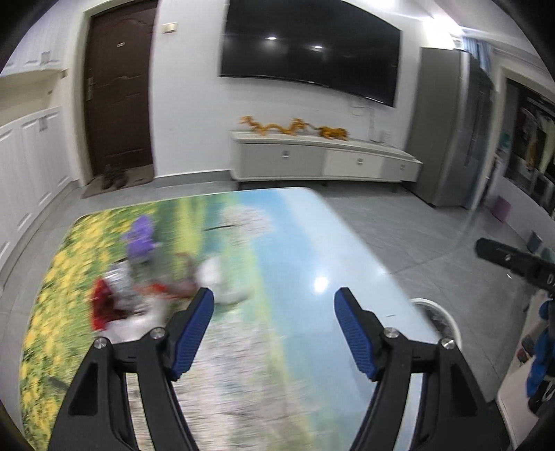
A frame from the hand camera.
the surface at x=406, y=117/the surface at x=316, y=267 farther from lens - The surface at x=406, y=117.
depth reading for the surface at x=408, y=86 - 1.5 m.
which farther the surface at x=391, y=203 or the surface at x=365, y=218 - The surface at x=391, y=203.
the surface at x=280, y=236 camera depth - 0.4 m.
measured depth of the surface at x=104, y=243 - 0.3 m.
